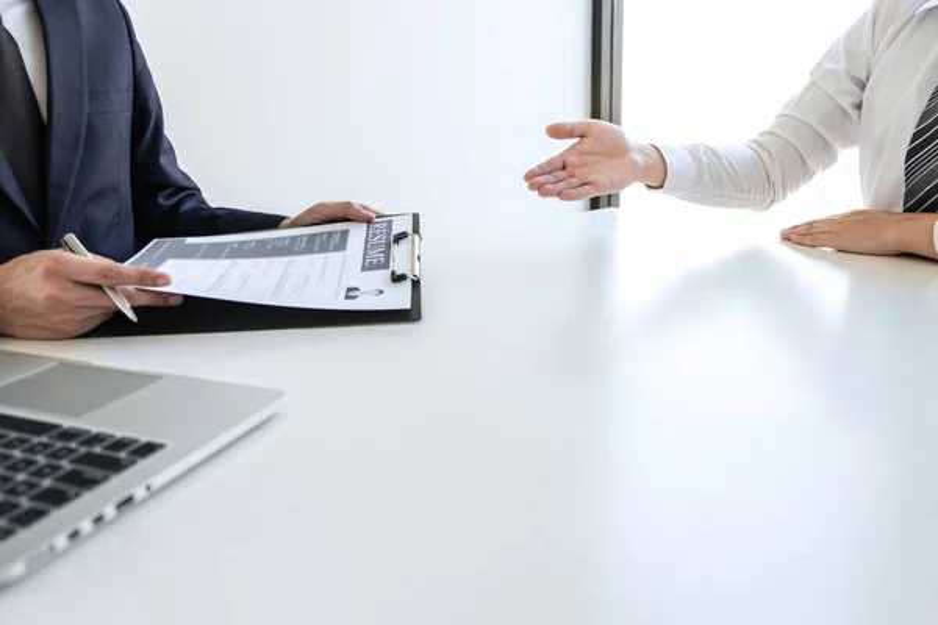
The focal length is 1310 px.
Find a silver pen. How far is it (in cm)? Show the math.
Position in the image: (110, 291)
Edges: (66, 235), (135, 322)
Apparent span = sqrt((135 - 66)^2 + (322 - 235)^2) = 111 px
True span: about 10.0 cm
Depth = focal length * true span / apparent span = 1310 * 10.0 / 111 = 118.0 cm
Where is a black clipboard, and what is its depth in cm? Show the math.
Position in the image: (268, 314)
Edges: (83, 336), (418, 286)
Apparent span = sqrt((418 - 83)^2 + (336 - 286)^2) = 339 px
True span: about 30.8 cm
Depth = focal length * true span / apparent span = 1310 * 30.8 / 339 = 119.0 cm
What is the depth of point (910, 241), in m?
1.382
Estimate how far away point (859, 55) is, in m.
1.591
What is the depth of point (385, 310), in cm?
118.6
